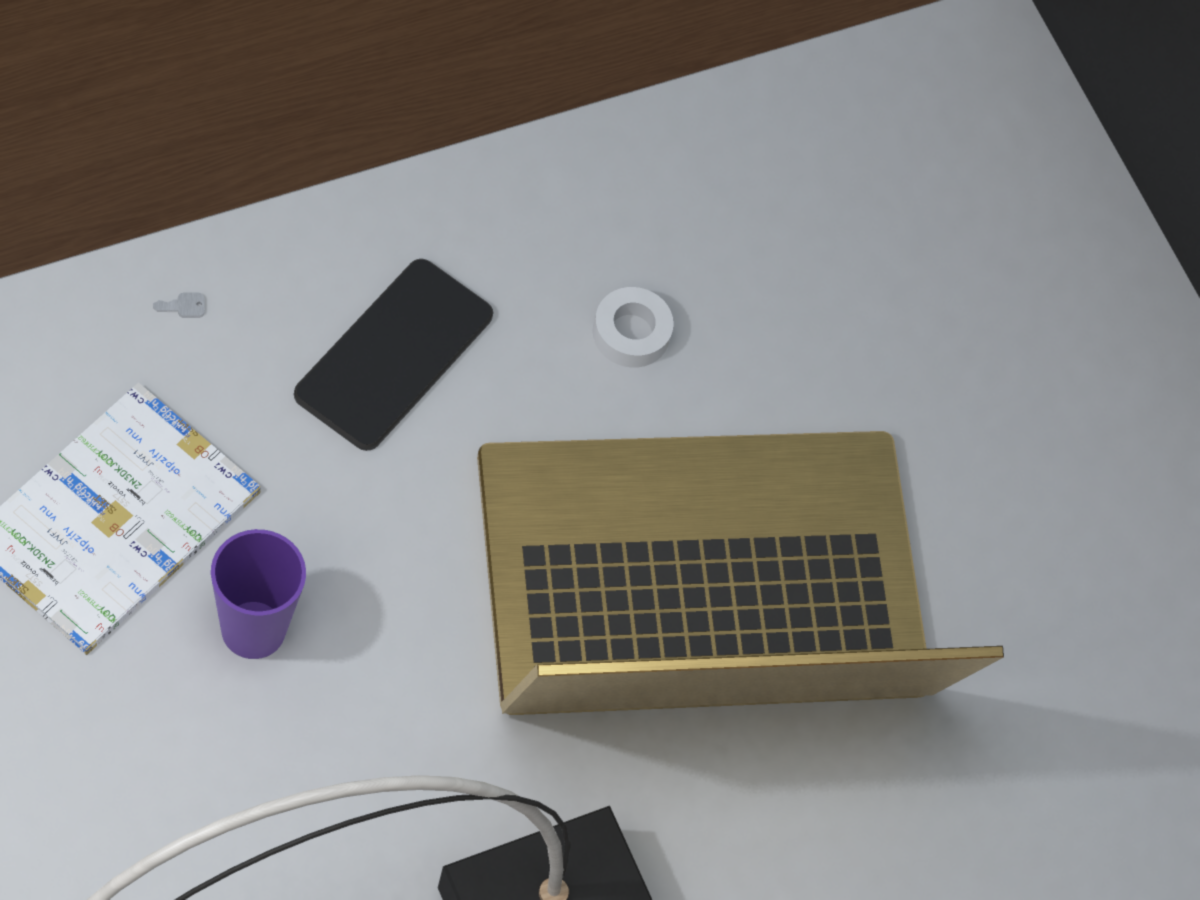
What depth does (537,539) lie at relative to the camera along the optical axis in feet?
7.941

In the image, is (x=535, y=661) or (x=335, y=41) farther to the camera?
(x=335, y=41)

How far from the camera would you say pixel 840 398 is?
2.521 m

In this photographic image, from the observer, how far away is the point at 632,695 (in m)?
2.301

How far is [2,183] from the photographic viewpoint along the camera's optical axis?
10.794 feet

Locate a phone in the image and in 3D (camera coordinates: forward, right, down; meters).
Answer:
(393,354), at (2.480, -0.153, -0.071)

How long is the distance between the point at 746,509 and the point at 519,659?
0.692ft

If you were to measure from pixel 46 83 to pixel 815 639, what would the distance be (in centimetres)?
128.0

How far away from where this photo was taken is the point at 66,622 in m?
2.345

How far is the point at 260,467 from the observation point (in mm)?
2432

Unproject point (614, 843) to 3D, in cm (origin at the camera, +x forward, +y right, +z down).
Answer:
(228.2, 1.0, 26.9)

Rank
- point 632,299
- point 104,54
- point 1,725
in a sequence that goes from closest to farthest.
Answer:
point 1,725 < point 632,299 < point 104,54

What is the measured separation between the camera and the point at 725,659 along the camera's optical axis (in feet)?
7.193

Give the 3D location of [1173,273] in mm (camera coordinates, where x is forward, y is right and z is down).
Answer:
(2611, 449, -138)

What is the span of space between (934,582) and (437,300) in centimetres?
42.7

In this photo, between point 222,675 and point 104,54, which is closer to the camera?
point 222,675

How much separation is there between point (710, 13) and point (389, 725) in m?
1.339

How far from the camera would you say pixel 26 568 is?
2360 mm
